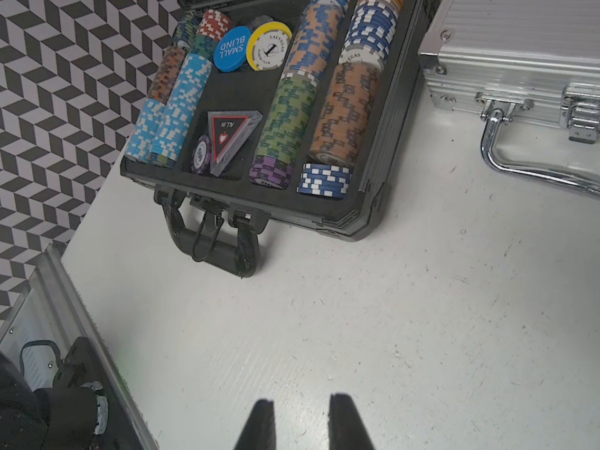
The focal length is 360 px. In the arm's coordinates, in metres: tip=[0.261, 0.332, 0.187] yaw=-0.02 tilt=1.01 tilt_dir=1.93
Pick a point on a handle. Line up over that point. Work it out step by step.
Handle: pixel (237, 258)
Where the gripper would land: (410, 396)
Error right in the picture ≈ -0.125 m
Error up in the picture ≈ 0.100 m
Picture right, in the arm's axes = (cos(yaw), sin(yaw)) = (cos(-0.02), sin(-0.02)) = (1.000, -0.020)
Picture up, in the arm's axes = (-sin(yaw), cos(yaw)) = (0.020, 1.000)
Move = error right × picture right + error up × picture up = -0.125 × (1.000, -0.020) + 0.100 × (0.020, 1.000) = (-0.123, 0.103) m
Target = tip + move = (0.261, 0.332) + (-0.123, 0.103) = (0.138, 0.435) m
Distance to move = √((-0.123)² + 0.103²) = 0.160 m
Already lined up (within 0.02 m)? 0.160 ≥ 0.02, so no
